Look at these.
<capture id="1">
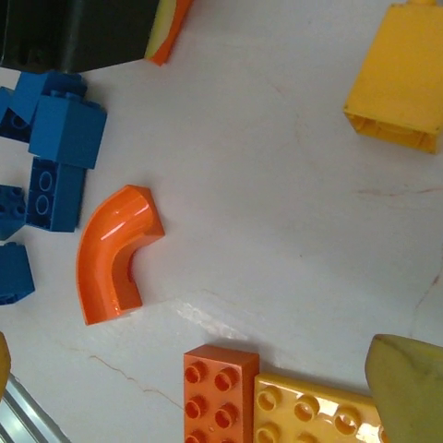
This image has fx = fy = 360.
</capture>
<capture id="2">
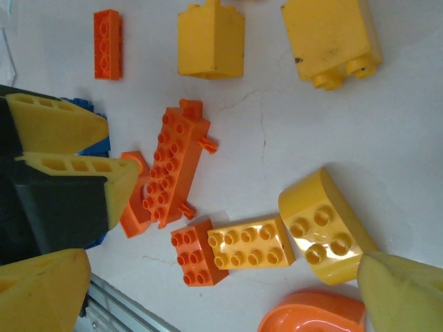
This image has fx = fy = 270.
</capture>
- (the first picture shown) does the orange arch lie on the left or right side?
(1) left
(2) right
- (1)
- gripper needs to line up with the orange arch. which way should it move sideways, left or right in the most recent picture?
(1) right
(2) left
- (1)
